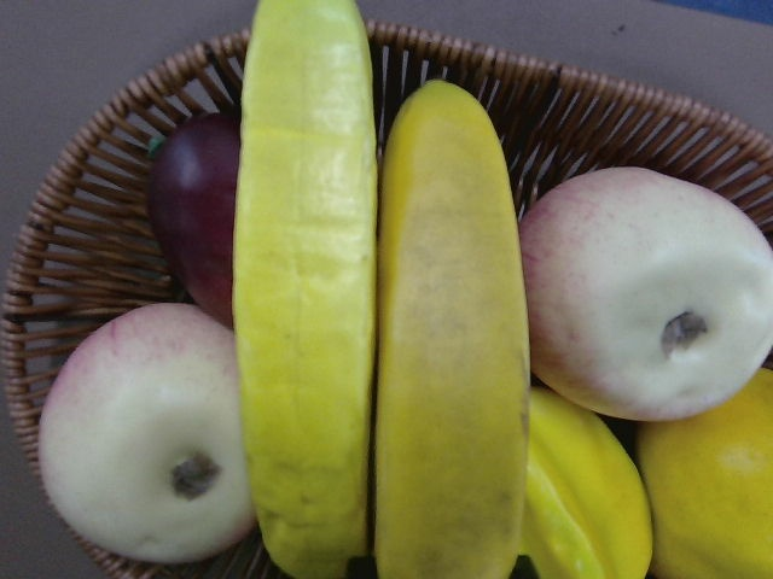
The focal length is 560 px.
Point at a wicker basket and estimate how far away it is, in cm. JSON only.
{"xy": [87, 262], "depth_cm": 19.8}
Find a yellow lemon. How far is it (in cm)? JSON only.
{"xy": [707, 463], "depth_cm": 17.5}
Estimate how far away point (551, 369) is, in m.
0.170
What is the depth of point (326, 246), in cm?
11.4
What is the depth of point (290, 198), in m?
0.114
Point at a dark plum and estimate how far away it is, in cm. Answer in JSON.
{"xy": [195, 169], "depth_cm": 16.5}
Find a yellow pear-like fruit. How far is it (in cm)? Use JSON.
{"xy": [452, 410], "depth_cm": 11.2}
